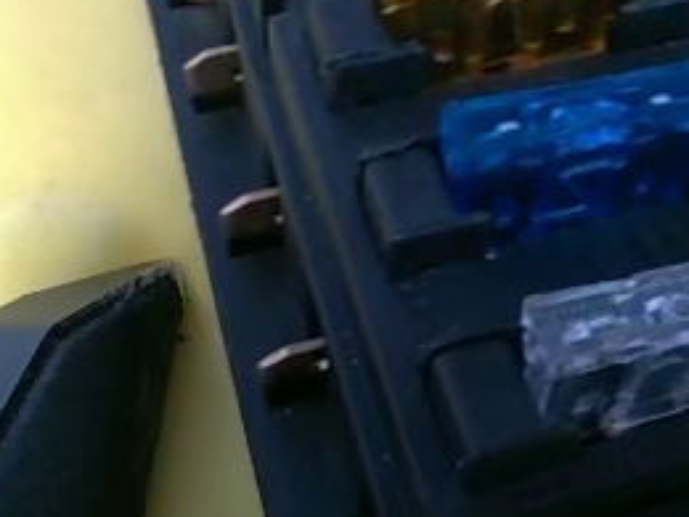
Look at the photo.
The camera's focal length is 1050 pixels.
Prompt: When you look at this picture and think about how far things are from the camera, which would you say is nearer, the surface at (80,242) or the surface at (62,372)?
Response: the surface at (62,372)

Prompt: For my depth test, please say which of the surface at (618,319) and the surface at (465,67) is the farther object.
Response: the surface at (465,67)

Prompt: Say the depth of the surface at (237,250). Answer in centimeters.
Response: approximately 9.9 centimeters

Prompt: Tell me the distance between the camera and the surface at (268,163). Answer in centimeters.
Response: approximately 10.0 centimeters

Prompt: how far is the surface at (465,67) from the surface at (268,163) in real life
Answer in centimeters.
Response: approximately 2.1 centimeters

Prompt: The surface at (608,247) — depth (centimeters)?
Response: approximately 7.8 centimeters

